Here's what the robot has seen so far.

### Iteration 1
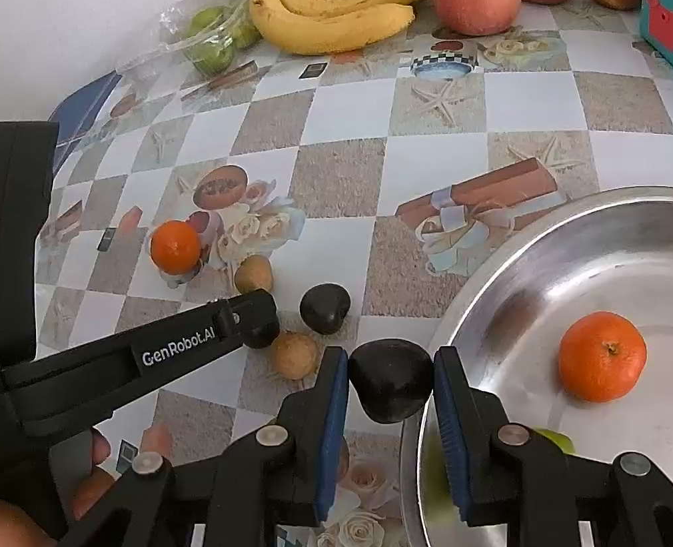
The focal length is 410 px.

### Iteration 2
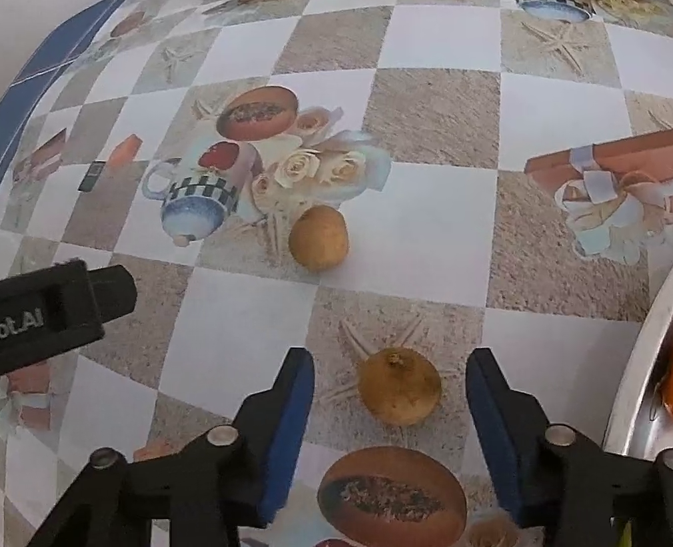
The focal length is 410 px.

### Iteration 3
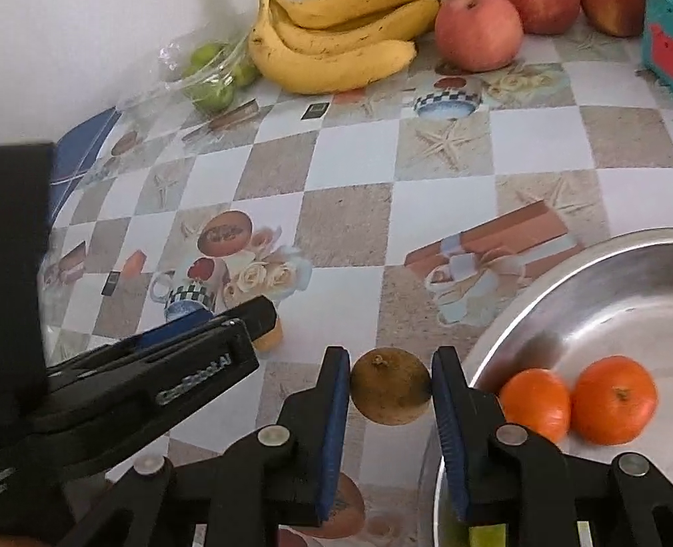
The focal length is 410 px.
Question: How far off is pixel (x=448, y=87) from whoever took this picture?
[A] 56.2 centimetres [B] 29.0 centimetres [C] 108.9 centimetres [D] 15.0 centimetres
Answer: [B]

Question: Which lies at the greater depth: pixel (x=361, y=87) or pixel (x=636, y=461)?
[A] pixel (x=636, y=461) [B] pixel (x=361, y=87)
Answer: [B]

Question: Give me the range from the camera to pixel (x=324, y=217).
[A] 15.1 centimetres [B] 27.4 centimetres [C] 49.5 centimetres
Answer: [B]

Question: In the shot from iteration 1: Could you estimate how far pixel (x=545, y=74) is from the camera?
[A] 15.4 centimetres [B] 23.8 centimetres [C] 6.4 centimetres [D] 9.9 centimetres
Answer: [B]

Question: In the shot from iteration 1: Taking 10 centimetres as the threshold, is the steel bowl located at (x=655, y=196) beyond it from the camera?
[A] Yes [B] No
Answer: [A]

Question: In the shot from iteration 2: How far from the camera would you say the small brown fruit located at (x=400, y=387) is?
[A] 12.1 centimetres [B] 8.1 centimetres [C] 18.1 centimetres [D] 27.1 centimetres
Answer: [A]

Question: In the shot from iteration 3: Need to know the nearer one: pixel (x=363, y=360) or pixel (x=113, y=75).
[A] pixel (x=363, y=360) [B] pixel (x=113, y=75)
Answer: [A]

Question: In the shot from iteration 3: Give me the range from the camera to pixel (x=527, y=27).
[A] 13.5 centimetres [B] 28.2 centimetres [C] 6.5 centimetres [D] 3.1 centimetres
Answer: [B]

